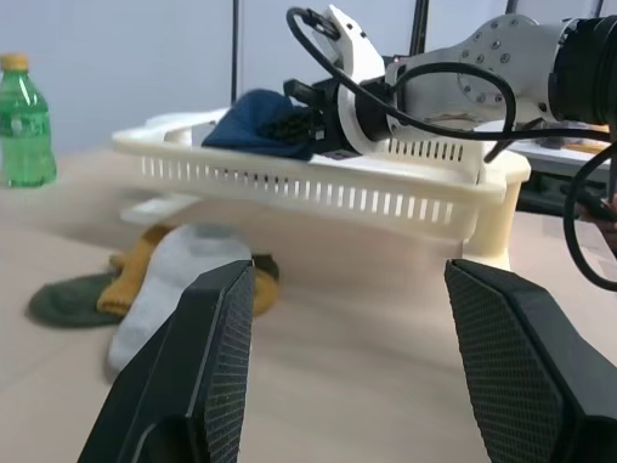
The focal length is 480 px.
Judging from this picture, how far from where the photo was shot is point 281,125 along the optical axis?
39.2cm

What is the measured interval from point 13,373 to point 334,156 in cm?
26.1

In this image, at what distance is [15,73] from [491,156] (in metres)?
0.53

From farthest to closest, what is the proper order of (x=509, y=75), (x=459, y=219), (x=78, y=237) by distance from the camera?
(x=78, y=237), (x=459, y=219), (x=509, y=75)

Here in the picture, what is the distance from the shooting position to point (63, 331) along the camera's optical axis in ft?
1.04

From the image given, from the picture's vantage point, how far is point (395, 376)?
285 mm

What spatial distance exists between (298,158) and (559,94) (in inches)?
7.41

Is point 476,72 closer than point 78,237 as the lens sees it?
Yes

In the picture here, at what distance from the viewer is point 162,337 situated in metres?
0.07

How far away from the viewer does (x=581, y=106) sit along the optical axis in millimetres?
261

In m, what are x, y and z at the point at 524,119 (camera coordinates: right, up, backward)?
(0.130, 0.067, -0.287)

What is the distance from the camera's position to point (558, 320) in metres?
0.07

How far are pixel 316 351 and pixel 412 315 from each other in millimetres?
91

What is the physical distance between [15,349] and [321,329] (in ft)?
0.65

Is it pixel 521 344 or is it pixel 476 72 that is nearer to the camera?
pixel 521 344

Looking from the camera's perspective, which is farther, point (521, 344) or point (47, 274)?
point (47, 274)

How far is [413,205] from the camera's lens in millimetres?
356

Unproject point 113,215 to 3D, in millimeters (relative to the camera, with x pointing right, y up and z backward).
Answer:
(-213, 17, -522)

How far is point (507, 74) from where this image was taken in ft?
0.92

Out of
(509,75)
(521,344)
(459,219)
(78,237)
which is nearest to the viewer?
(521,344)

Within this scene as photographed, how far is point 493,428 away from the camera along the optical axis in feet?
0.25

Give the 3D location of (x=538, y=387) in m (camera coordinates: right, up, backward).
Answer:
(0.031, -0.021, -0.062)

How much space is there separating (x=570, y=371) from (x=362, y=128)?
0.30 metres
